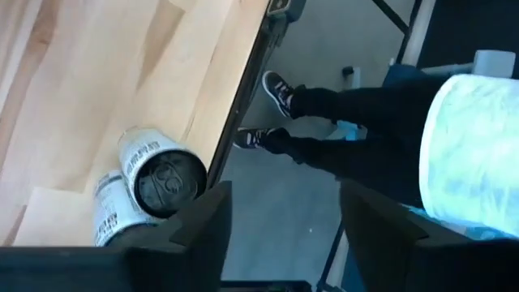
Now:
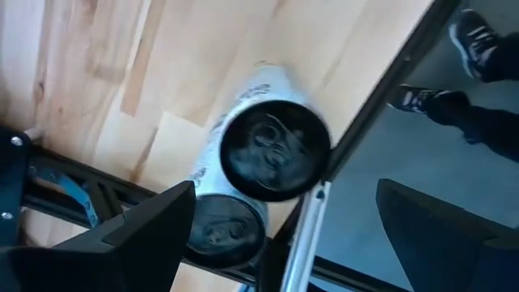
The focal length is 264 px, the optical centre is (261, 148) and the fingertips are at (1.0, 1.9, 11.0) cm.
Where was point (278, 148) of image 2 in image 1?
[173, 180]
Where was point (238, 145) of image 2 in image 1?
[146, 186]
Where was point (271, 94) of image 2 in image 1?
[162, 146]
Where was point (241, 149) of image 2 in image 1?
[149, 187]
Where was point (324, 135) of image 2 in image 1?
[201, 165]
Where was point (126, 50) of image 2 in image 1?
out of view
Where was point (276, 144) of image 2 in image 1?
[171, 178]
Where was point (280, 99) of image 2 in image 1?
[170, 148]
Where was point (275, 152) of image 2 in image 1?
[172, 183]
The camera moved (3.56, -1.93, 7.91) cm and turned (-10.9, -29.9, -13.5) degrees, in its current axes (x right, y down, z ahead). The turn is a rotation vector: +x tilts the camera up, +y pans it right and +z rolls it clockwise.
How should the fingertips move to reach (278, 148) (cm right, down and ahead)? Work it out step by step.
In image 1: (173, 180)
Lens distortion: small
Corrected for the turn = (173, 180) rotated by (10.9, 29.9, 13.5) degrees = (315, 124)
Disparity in x = 315 - 278 = 37 px
Pixels from centre = 315 - 261 = 54 px
Depth = (focal length · move right - pixels from centre · move ahead) / disparity = (264 · 3.56 - 54 · 7.91) / 37 = (939.84 - 427.14) / 37 = 512.7 / 37 = 13.9 cm
Right of the camera = (x - centre x) · depth / focal length = (278 - 261) · 13.9 / 264 = 0.9 cm
Down from the camera = (y - centre y) · depth / focal length = (148 - 148) · 13.9 / 264 = 0.0 cm
From the fingertips = (right, down, depth) - fingertips = (0.9, 0.0, 13.9) - (1.0, 1.9, 11.0) = (-0.1, -1.9, 2.9) cm
Between the fingers? no
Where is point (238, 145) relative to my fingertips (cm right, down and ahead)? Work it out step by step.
In image 1: (146, 186)
Lens distortion: small
Corrected for the turn = (146, 186) rotated by (10.9, 29.9, 13.5) degrees = (290, 124)
Disparity in x = 290 - 238 = 52 px
Pixels from centre = 290 - 261 = 29 px
Depth = (focal length · move right - pixels from centre · move ahead) / disparity = (264 · 3.56 - 29 · 7.91) / 52 = (939.84 - 229.39) / 52 = 710.45 / 52 = 13.7 cm
Right of the camera = (x - centre x) · depth / focal length = (238 - 261) · 13.7 / 264 = -1.2 cm
Down from the camera = (y - centre y) · depth / focal length = (145 - 148) · 13.7 / 264 = -0.2 cm
From the fingertips = (right, down, depth) - fingertips = (-1.2, -0.2, 13.7) - (1.0, 1.9, 11.0) = (-2.2, -2.1, 2.7) cm
Between the fingers? no
